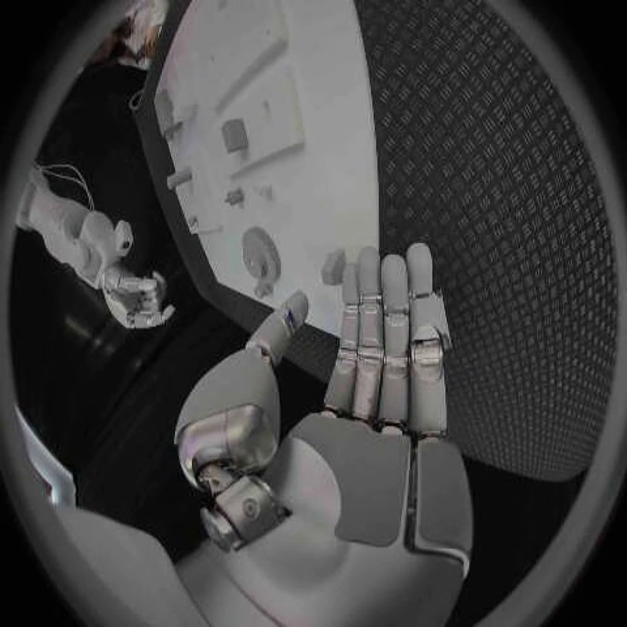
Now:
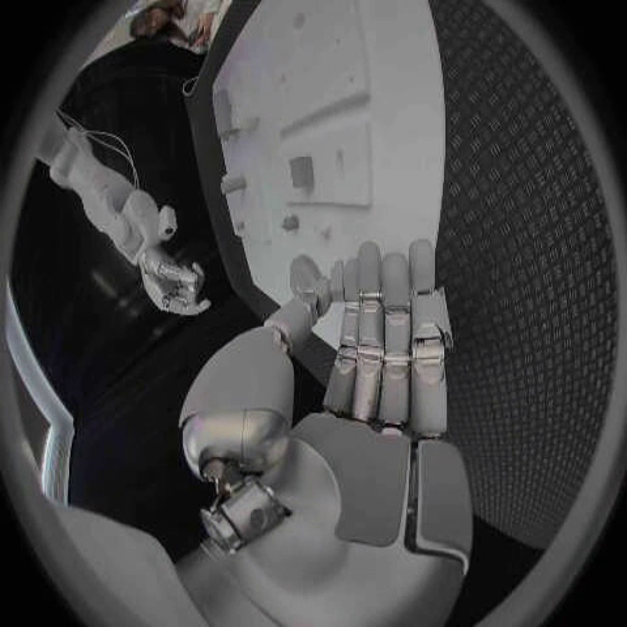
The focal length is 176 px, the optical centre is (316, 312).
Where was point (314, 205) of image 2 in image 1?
[252, 168]
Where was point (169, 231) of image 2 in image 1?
[126, 245]
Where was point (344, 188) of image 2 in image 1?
[275, 136]
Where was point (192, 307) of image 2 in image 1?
[157, 317]
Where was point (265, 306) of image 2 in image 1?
[228, 298]
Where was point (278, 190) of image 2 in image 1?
[220, 167]
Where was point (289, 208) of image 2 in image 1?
[232, 181]
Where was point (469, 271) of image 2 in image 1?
[419, 177]
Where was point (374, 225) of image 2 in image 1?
[310, 164]
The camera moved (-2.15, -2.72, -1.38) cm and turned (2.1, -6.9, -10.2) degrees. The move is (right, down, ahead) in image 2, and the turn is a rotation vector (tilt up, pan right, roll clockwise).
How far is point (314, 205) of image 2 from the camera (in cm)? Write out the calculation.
Same point in image 1: (252, 168)
Lens distortion: too large to triangulate
Depth by eye ≈ 16.8 cm
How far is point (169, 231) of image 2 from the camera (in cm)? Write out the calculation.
Same point in image 1: (126, 245)
Lens distortion: too large to triangulate
Depth by eye ≈ 27.6 cm
